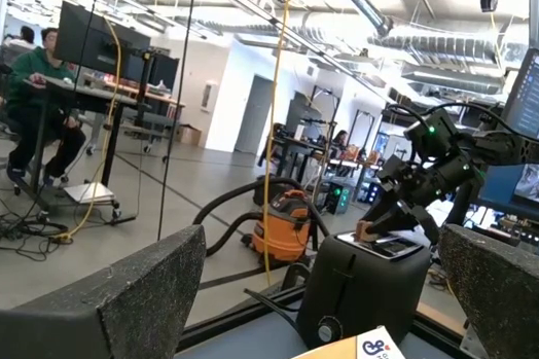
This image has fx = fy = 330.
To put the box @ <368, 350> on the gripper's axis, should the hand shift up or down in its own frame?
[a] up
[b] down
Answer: b
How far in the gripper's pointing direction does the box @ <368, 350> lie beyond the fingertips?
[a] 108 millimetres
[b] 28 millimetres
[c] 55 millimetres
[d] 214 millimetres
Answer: a
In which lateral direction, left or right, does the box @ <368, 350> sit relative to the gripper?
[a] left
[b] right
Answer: b
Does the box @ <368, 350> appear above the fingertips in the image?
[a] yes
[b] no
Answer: b
